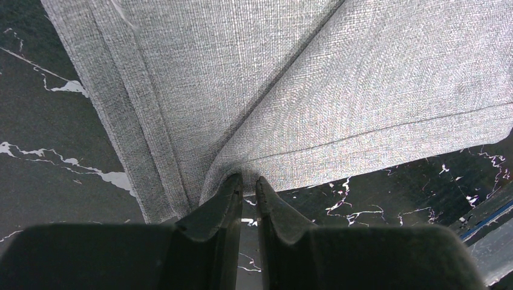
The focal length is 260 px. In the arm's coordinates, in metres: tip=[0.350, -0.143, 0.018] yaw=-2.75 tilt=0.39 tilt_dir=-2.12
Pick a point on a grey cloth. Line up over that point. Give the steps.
Grey cloth: pixel (307, 93)
Spot straight below the gripper: (247, 178)
Error right in the image ≈ 0.027 m
Error up in the image ≈ 0.050 m
Image right, in the arm's axes = (cos(yaw), sin(yaw)) = (cos(-2.75), sin(-2.75)) = (-0.924, -0.382)
Image up, in the arm's axes = (-sin(yaw), cos(yaw)) = (0.382, -0.924)
Move = error right · image right + error up · image up = 0.027 · (-0.924, -0.382) + 0.050 · (0.382, -0.924) = (-0.006, -0.057) m
Goal = tip + move = (0.350, -0.143) + (-0.006, -0.057) = (0.344, -0.200) m
Length of the move = √((-0.006)² + (-0.057)²) = 0.057 m
Already lined up (within 0.02 m)? 0.057 ≥ 0.02, so no
